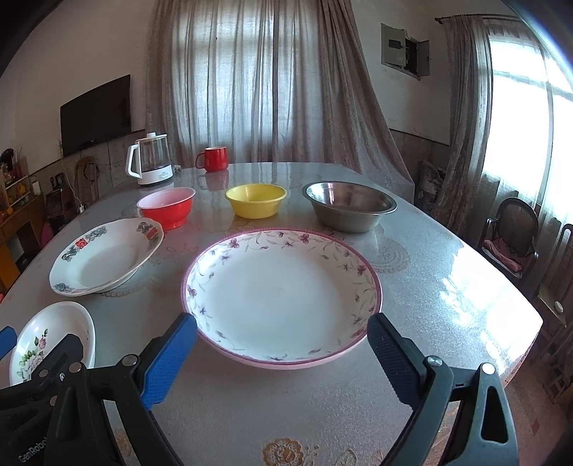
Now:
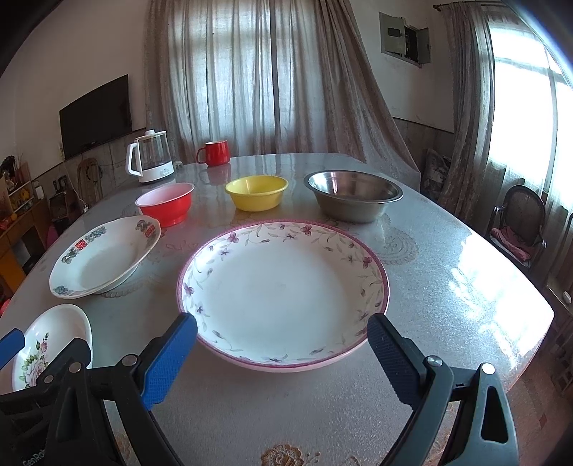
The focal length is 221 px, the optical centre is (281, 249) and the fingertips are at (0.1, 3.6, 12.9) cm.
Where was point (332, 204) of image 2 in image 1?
[329, 214]
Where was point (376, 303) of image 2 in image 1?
[370, 308]
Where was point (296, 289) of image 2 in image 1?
[294, 293]
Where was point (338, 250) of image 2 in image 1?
[334, 258]
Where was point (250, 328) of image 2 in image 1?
[250, 329]
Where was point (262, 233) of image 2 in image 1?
[261, 240]
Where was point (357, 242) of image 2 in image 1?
[352, 251]
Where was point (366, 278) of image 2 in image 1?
[360, 285]
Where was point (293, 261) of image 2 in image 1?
[291, 267]
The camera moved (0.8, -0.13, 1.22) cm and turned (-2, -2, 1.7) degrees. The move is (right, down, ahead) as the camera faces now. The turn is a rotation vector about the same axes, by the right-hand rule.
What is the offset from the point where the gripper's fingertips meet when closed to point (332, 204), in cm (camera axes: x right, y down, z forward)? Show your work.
Same point in image 1: (329, 214)
Lens distortion: small
Corrected for the turn = (329, 214) rotated by (2, 2, -1.7) degrees = (336, 204)
Shift in x = 336 - 332 = 4 px, too small to triangulate
Depth ≈ 32.0 cm
Right of the camera ≈ 7.7 cm
Down from the camera ≈ -6.8 cm
From the fingertips = (right, down, depth) - fingertips = (7.7, -6.8, 32.0) - (0.1, 3.6, 12.9) = (7.6, -10.4, 19.1) cm
Would closing now pinch that exact spot? no
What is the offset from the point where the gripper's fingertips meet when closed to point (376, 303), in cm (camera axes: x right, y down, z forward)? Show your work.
Same point in image 1: (370, 308)
Lens distortion: small
Corrected for the turn = (370, 308) rotated by (2, 2, -1.7) degrees = (380, 298)
Shift in y = 298 - 303 = -5 px, too small to triangulate
Depth ≈ 17.8 cm
Right of the camera ≈ 8.4 cm
Down from the camera ≈ 4.7 cm
From the fingertips = (right, down, depth) - fingertips = (8.4, 4.7, 17.8) - (0.1, 3.6, 12.9) = (8.3, 1.1, 4.9) cm
Would closing now pinch that exact spot? no
